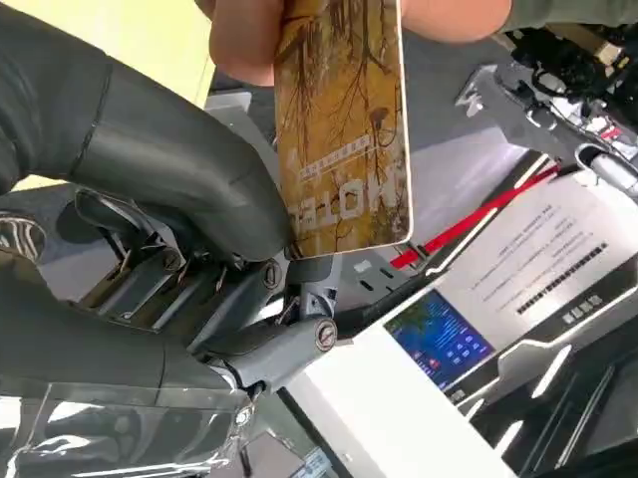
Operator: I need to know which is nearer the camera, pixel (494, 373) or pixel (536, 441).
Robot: pixel (536, 441)
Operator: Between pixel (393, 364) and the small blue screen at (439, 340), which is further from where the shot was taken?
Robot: small blue screen at (439, 340)
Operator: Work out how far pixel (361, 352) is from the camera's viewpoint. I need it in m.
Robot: 3.74
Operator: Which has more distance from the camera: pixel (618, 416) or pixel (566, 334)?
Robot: pixel (566, 334)
